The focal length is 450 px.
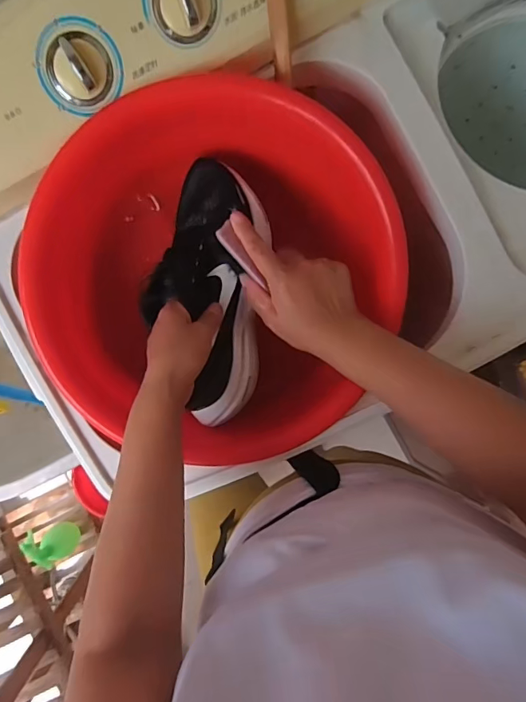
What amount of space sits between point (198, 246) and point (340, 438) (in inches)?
33.08

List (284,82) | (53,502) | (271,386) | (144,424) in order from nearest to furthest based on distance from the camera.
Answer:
(144,424), (284,82), (271,386), (53,502)

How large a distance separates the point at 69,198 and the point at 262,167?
0.210 metres

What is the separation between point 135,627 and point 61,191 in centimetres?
38.7

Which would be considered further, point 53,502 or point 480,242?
point 53,502

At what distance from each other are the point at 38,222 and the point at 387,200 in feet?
1.108

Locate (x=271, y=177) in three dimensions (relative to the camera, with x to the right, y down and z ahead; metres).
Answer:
(0.007, -0.192, 0.507)

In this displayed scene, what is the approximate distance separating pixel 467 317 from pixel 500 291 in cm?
4.3

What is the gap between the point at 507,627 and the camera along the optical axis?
0.676 ft

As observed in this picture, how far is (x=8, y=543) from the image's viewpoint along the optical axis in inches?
32.55

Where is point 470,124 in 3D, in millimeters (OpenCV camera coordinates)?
(341, -378, 793)

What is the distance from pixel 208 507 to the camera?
691 mm

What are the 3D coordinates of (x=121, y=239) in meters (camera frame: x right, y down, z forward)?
(-0.178, -0.138, 0.550)

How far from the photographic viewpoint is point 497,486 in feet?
1.187

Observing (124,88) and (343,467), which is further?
(343,467)

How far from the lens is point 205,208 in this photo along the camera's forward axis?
0.500 meters

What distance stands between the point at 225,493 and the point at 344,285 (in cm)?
39.8

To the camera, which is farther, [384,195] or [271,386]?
[271,386]

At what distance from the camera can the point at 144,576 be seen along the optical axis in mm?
337

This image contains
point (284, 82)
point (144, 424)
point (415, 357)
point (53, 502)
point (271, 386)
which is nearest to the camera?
point (144, 424)

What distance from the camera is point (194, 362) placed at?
0.407 metres

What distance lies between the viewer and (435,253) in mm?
515

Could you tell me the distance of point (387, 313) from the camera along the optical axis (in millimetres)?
476
